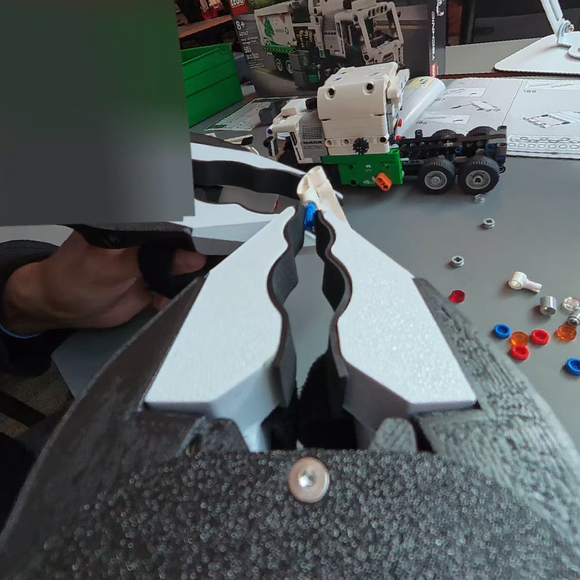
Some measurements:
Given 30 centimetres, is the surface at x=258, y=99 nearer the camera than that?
no
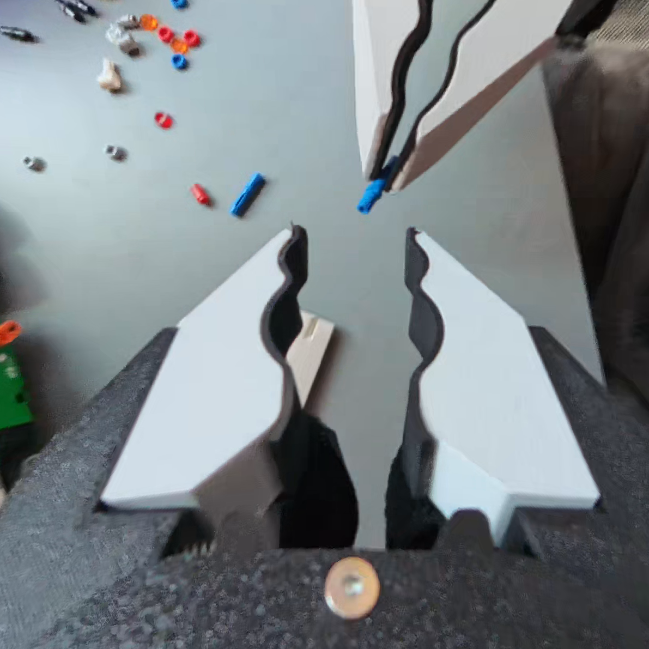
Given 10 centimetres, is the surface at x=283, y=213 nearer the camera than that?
no
